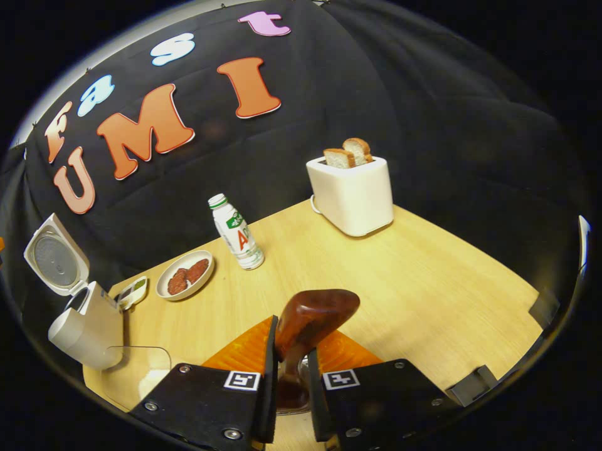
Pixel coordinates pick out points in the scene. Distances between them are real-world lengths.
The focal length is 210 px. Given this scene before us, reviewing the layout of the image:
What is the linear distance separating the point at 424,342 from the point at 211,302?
390mm

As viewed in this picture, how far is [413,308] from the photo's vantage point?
0.22m

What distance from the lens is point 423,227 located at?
0.37m

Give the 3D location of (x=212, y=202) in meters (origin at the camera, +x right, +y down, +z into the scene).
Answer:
(-0.173, -0.053, 0.366)

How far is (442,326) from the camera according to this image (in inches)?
6.98

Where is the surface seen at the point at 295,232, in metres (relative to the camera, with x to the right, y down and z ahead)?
(-0.015, 0.022, 0.528)

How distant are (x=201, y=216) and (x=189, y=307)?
41.2cm

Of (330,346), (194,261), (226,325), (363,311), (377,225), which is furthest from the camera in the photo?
(194,261)

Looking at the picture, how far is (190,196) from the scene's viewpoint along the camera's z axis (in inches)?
24.68

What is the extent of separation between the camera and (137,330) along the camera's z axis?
0.31 meters

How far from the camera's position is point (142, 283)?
0.50 meters

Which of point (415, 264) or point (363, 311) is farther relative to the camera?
point (415, 264)

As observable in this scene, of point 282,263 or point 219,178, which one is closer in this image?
point 282,263

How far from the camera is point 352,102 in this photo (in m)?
0.60

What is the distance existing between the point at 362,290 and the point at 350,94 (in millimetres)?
737

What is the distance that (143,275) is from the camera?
1.930 ft

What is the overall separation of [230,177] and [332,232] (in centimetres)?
41.1
